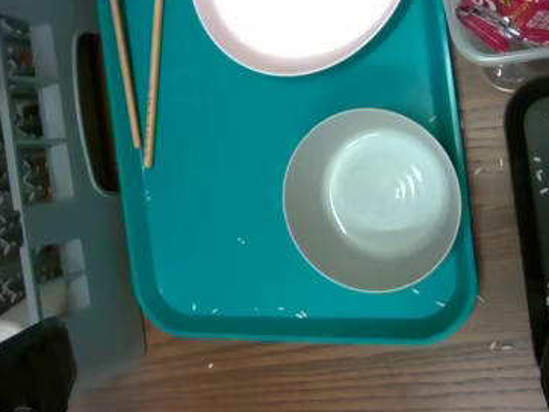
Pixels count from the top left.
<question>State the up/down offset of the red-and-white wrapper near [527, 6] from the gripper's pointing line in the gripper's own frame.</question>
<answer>43 millimeters up</answer>
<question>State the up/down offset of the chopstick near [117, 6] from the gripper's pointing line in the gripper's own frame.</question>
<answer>19 millimeters up</answer>
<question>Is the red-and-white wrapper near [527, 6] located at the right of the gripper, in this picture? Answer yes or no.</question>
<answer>Yes</answer>
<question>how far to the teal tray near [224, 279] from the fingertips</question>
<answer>341 millimeters</answer>
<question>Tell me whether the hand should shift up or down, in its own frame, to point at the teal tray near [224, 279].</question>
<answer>Down</answer>
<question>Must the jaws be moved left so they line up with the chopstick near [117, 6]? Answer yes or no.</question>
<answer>Yes</answer>
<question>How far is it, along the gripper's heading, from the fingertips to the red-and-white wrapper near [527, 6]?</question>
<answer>175 millimeters</answer>
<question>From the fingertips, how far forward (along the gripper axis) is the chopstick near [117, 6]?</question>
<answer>388 millimeters</answer>
